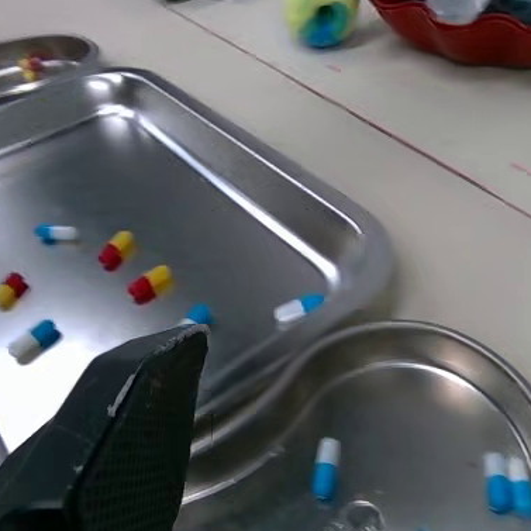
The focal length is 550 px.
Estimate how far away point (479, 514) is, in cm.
18.5
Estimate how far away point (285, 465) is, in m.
0.200
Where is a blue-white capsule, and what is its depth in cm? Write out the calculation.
Pixel: (328, 448)
Opposite edges: (322, 499), (329, 439)
Size in pixels = √((329 - 322)² + (499 - 439)²) = 60 px
True size ≈ 2.2 cm
Distance = focal length · true size / size in pixels = 550 · 2.2 / 60 = 20.2 cm
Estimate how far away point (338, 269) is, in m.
0.264
